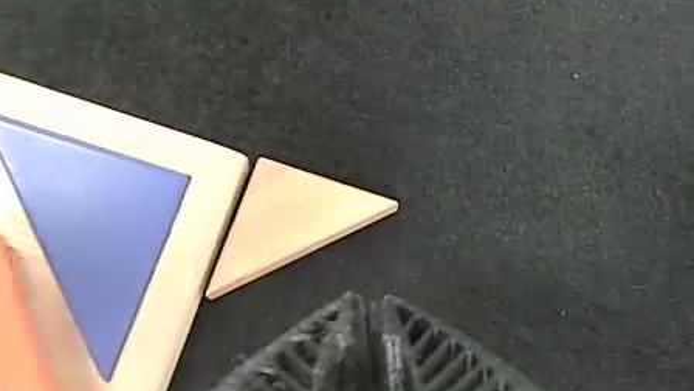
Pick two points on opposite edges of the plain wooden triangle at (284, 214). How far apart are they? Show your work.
True size ≈ 2.6 cm
Opposite edges: (258, 158), (304, 255)
Size in the image = √((304 - 258)² + (255 - 158)²) = 107 px
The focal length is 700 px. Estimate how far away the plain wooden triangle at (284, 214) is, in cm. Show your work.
Distance = focal length × true size / size in the image = 700 × 2.6 / 107 = 17.0 cm
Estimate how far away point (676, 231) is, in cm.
19.1
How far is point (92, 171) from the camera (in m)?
0.17
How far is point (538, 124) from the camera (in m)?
0.19
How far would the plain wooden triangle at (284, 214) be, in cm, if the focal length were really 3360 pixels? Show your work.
Distance = focal length × true size / size in the image = 3360 × 2.6 / 107 = 81.6 cm
